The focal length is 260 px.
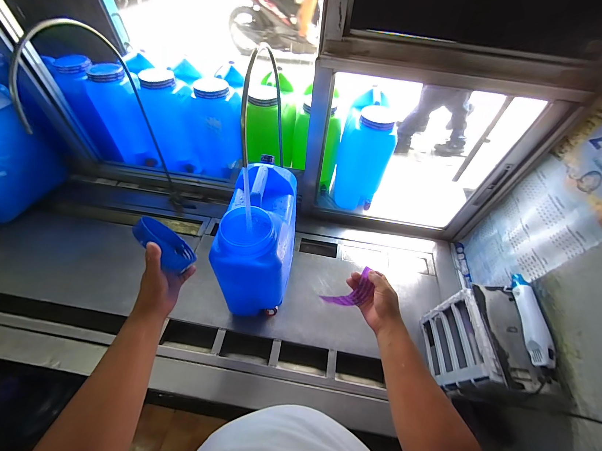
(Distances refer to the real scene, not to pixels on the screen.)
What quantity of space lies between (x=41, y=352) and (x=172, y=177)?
66.1cm

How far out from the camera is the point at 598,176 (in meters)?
0.570

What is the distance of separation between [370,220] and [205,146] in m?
0.747

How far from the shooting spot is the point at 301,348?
0.828m

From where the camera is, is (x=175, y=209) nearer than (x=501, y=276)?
No

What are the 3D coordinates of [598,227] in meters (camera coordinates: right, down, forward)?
(0.625, 0.005, 0.544)

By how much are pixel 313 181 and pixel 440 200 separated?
733 mm

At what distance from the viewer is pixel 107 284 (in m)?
0.866

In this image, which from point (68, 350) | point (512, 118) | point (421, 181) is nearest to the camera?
point (68, 350)

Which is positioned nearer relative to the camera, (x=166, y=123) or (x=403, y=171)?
(x=166, y=123)

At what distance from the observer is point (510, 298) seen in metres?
0.648

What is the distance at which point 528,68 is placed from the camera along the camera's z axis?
24.91 inches

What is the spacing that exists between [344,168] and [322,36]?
496 mm

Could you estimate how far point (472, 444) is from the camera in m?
0.353

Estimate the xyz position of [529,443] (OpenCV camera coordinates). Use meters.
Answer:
(0.494, 0.471, 0.561)

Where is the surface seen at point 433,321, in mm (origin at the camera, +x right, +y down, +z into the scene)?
(395, 286, 774)

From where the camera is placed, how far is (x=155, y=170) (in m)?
1.155

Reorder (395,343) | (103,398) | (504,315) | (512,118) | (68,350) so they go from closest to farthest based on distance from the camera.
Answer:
(103,398), (395,343), (504,315), (68,350), (512,118)

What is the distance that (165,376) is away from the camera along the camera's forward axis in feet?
2.363

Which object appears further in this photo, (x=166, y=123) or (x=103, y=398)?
(x=166, y=123)

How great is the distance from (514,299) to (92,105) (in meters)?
1.461

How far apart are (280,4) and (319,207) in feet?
7.198

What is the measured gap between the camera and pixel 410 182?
1.474 metres
